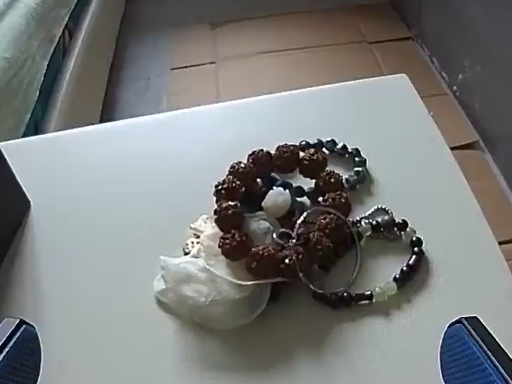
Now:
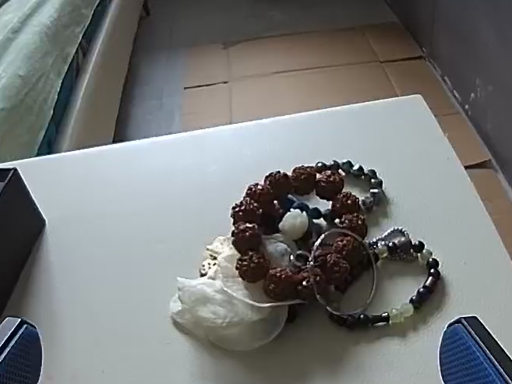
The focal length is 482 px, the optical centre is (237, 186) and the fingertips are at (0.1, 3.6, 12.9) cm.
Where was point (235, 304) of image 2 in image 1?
[218, 282]
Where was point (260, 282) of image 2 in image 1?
[243, 260]
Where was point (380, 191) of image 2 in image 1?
[364, 169]
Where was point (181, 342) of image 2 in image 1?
[165, 321]
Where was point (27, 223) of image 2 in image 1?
[12, 204]
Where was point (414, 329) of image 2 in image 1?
[398, 308]
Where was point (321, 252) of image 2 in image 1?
[304, 230]
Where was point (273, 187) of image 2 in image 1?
[256, 165]
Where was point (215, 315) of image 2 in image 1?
[198, 294]
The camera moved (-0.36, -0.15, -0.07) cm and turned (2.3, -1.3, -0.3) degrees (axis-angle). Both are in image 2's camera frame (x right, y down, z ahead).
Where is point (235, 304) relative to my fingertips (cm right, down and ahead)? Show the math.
Same point in image 1: (218, 282)
Lens distortion: small
With the camera's turn undone = (218, 282) rotated by (-2.3, 1.3, 0.3) degrees = (228, 302)
Shift in x = 228 - 235 = -7 px, too small to triangulate
Depth ≈ 26.3 cm
Right of the camera ≈ -0.1 cm
Down from the camera ≈ 6.6 cm
Offset = (right, down, depth) - fingertips = (-0.1, 6.6, 26.3) - (0.1, 3.6, 12.9) = (-0.2, 3.0, 13.4) cm
If I closed now, would that point be between the fingertips? no
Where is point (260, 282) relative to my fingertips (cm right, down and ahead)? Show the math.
Same point in image 1: (243, 260)
Lens distortion: small
With the camera's turn undone = (243, 260) rotated by (-2.3, 1.3, 0.3) degrees = (254, 280)
Shift in x = 254 - 260 = -6 px, too small to triangulate
Depth ≈ 27.2 cm
Right of the camera = (x - centre x) · depth / focal length = (260 - 237) · 27.2 / 482 = 1.3 cm
Down from the camera = (y - centre y) · depth / focal length = (282 - 186) · 27.2 / 482 = 5.4 cm
Offset = (right, down, depth) - fingertips = (1.3, 5.4, 27.2) - (0.1, 3.6, 12.9) = (1.2, 1.8, 14.3) cm
If I closed now, would that point be between the fingertips? no
